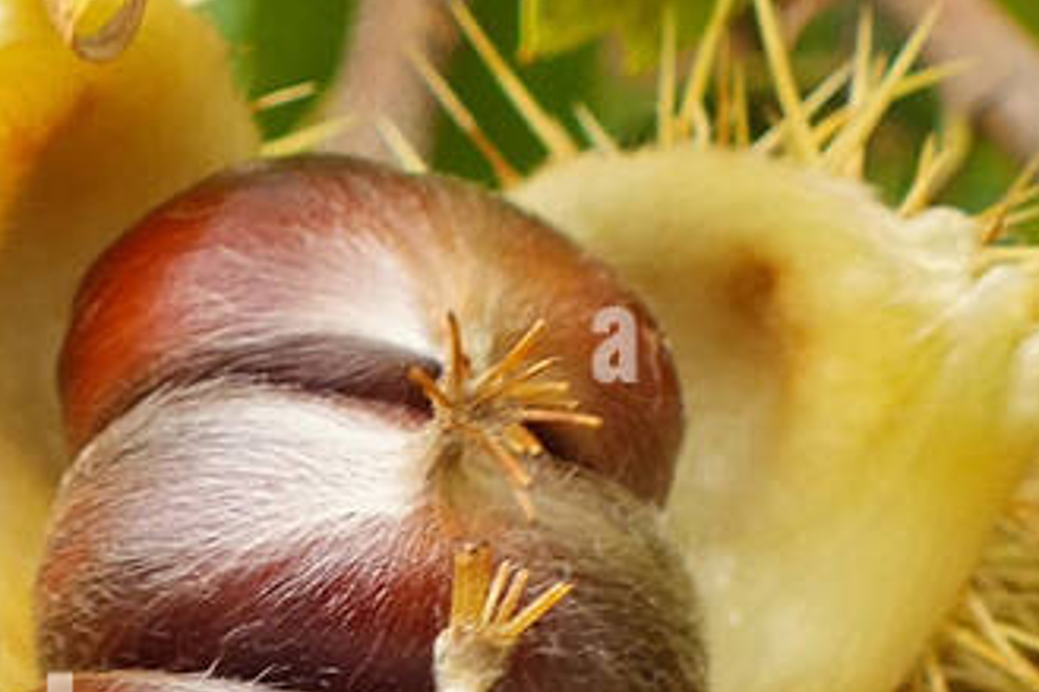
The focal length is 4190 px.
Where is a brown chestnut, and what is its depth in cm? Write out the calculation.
Location: (374, 579)
Edge pixels: (64, 491), (699, 658)
Size in the image = sqrt((699 - 64)**2 + (658 - 491)**2) = 657 px
Actual size ~ 2.7 cm
Distance = focal length * actual size / size in the image = 4190 * 2.7 / 657 = 17.2 cm
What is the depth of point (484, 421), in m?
0.174
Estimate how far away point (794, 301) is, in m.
0.192
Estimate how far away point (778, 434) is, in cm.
19.2
